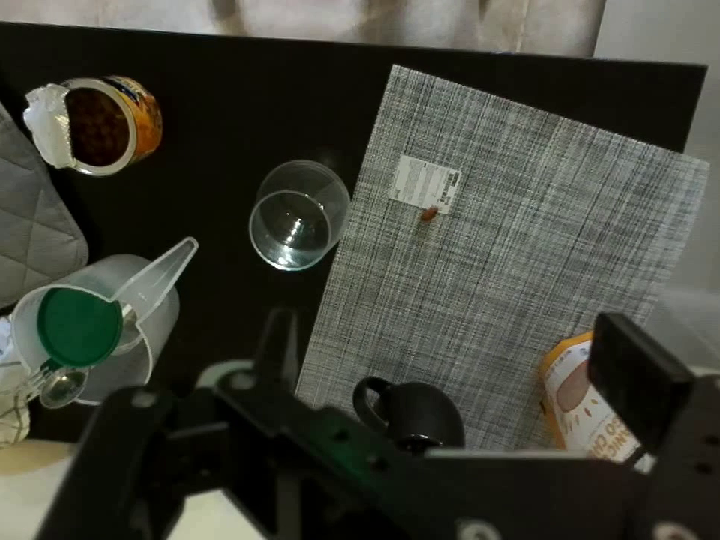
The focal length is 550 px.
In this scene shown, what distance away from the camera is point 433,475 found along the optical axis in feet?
0.261

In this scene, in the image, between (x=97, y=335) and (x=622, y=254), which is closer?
(x=97, y=335)

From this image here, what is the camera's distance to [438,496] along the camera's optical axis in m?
0.075

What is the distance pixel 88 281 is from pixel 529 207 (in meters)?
0.428

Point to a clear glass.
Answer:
(296, 217)

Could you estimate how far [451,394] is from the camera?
0.640 m

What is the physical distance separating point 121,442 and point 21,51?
58.1 centimetres

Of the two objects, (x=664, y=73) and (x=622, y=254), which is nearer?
(x=664, y=73)

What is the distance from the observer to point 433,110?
0.520m

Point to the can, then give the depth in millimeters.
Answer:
(145,123), 508 millimeters

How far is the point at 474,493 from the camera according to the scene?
81 millimetres

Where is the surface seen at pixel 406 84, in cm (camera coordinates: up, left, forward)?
(17.2, -4.3, 51.2)

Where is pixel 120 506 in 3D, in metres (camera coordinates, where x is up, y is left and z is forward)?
(-0.035, 0.035, 0.079)

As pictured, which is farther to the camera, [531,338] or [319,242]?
[531,338]

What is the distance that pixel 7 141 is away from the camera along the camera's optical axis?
0.548 metres

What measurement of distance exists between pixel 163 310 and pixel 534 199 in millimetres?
379

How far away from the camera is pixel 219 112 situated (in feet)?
1.767

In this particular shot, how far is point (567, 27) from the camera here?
3.401ft

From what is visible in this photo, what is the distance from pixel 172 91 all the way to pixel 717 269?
28.46 inches
